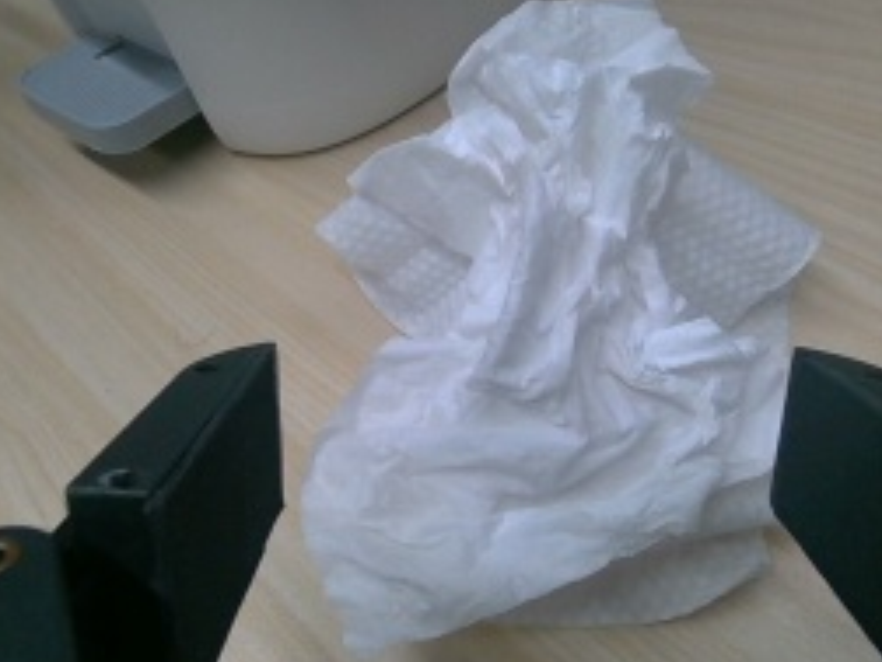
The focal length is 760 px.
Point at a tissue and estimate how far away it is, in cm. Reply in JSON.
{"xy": [533, 488], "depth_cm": 14.3}
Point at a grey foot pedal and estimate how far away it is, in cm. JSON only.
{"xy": [113, 92], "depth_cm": 25.2}
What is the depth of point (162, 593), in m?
0.067
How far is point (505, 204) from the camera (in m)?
0.171
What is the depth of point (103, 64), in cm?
26.5
